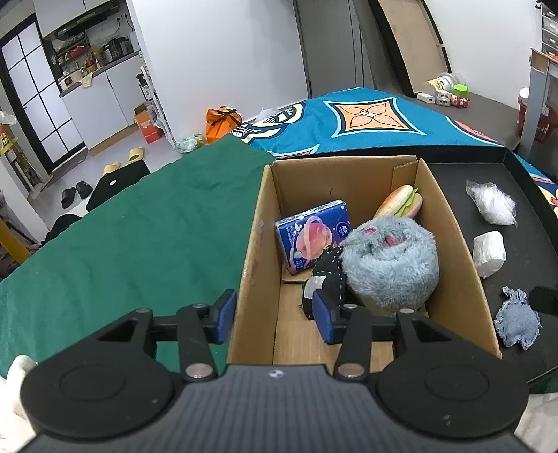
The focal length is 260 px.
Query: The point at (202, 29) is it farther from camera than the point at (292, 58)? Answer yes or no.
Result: No.
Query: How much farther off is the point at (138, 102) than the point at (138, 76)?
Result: It's 68.0 cm farther away.
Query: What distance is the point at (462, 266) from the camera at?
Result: The point at (462, 266) sits about 13.9 cm away.
